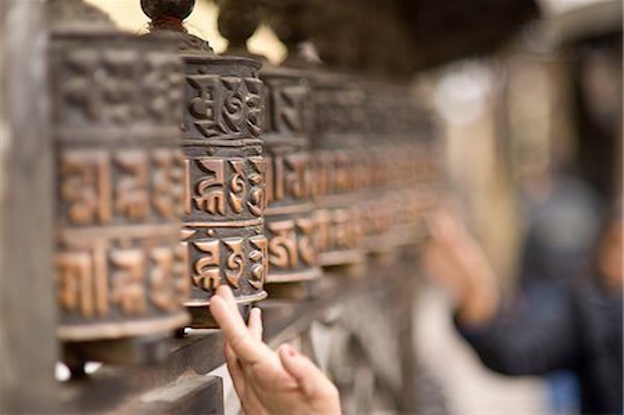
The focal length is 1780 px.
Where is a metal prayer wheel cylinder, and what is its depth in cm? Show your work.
Position in the image: (223, 182)
Edges: (212, 324), (221, 57)
Apparent size = sqrt((221 - 212)^2 + (324 - 57)^2) = 267 px
Actual size ≈ 23.0 cm
Depth = focal length * actual size / apparent size = 1780 * 23.0 / 267 = 153.3 cm
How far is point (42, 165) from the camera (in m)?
1.271
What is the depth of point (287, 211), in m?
1.732
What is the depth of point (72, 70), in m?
1.290
